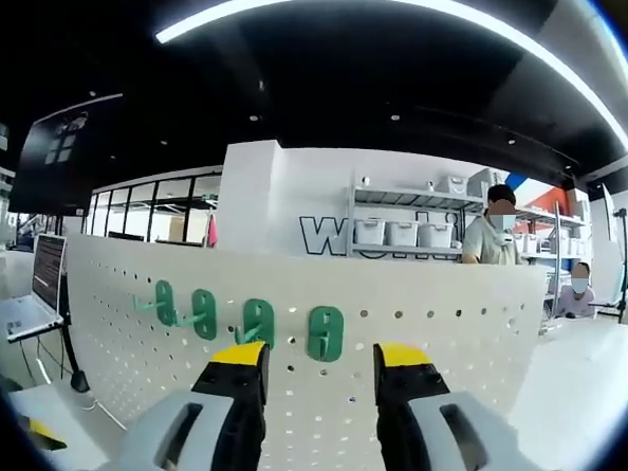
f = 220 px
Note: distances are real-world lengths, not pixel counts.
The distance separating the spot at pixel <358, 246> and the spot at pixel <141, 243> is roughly 76.3 in.
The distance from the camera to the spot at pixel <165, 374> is 6.6 in.
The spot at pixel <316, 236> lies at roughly 104.5 in from the camera.
